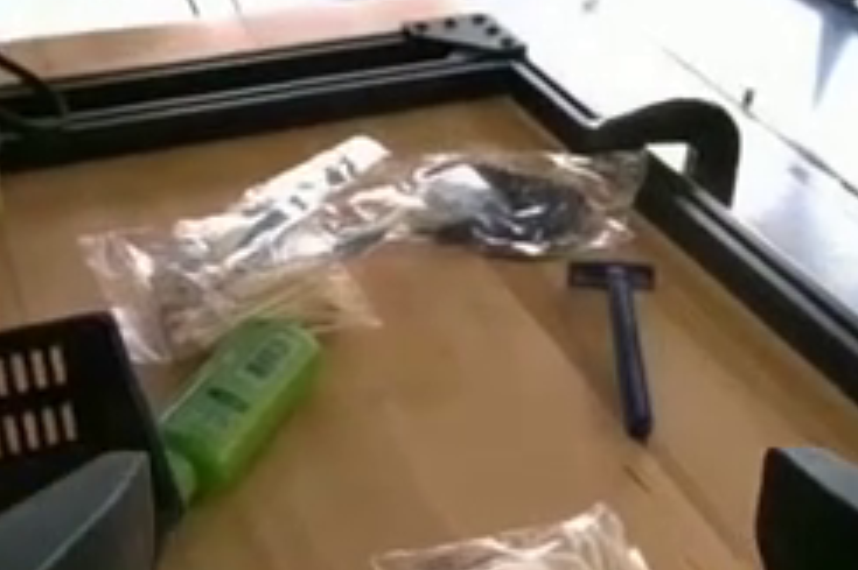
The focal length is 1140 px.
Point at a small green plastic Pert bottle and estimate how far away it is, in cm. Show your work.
Position in the image: (250, 386)
Opposite edges: (197, 377), (271, 435)
Span in the image = sqrt((271 - 197)^2 + (435 - 377)^2) = 94 px
Real span ≈ 3.6 cm
Depth = focal length * real span / span in the image = 1140 * 3.6 / 94 = 43.7 cm
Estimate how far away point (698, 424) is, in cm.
44.4
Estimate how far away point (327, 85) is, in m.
0.663
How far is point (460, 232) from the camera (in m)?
0.546
